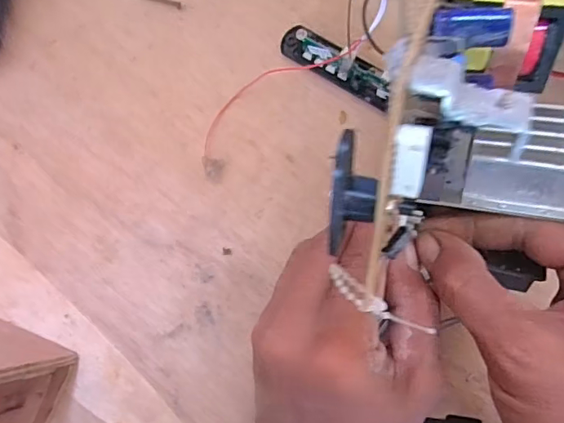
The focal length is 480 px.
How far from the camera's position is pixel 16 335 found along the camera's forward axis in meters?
0.307

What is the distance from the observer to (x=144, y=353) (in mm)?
332

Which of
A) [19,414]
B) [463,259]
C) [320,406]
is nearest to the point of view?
[320,406]

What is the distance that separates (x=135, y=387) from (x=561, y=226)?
27.5cm

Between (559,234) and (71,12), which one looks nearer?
(559,234)

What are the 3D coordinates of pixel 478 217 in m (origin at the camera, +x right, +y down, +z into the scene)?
(0.088, 0.004, 0.227)

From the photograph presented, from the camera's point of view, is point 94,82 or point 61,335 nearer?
point 61,335

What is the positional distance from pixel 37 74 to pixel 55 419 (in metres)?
0.258

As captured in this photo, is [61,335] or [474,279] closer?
[474,279]

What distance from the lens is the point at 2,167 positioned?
1.181 ft

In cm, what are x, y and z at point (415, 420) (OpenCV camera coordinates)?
(5.9, 9.4, 21.5)

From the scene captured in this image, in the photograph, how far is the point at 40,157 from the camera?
1.189ft

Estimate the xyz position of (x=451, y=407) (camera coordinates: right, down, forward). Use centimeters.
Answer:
(9.9, 11.5, 28.3)

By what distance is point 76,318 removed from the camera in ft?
1.102

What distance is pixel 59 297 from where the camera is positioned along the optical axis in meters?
0.339

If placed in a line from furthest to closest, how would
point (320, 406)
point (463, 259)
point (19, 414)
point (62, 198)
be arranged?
point (62, 198)
point (19, 414)
point (463, 259)
point (320, 406)

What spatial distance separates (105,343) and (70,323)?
1.17 inches

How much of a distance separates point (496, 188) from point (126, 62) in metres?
0.282

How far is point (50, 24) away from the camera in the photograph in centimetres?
37.7

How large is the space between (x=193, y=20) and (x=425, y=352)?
296mm

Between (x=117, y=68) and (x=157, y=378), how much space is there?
235mm

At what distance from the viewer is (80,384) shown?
0.327 meters

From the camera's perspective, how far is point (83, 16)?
380mm
